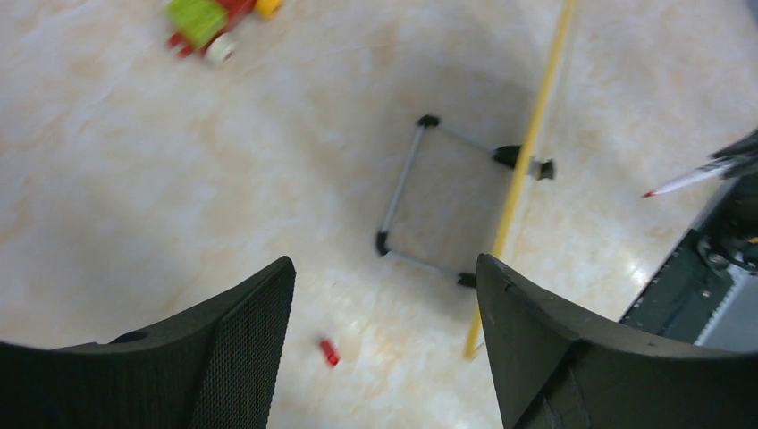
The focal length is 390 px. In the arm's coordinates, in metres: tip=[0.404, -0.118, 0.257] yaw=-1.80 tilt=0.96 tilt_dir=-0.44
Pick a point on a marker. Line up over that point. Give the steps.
Marker: at (714, 169)
Spot straight below the gripper: (316, 249)
Error right in the image ~ 0.283 m
Error up in the image ~ 0.063 m
Image right, in the arm's axes = (cos(yaw), sin(yaw)) = (cos(-1.80), sin(-1.80)) = (-0.227, -0.974)
Image up, in the arm's axes = (-sin(yaw), cos(yaw)) = (0.974, -0.227)
Move = error right * image right + error up * image up = 0.283 * (-0.227, -0.974) + 0.063 * (0.974, -0.227) = (-0.003, -0.290) m
Goal = tip + move = (0.404, -0.118) + (-0.003, -0.290) = (0.401, -0.408) m
Distance to move = sqrt((-0.003)**2 + (-0.290)**2) = 0.290 m
Lined up to begin with (within 0.02 m)? 0.290 >= 0.02, so no
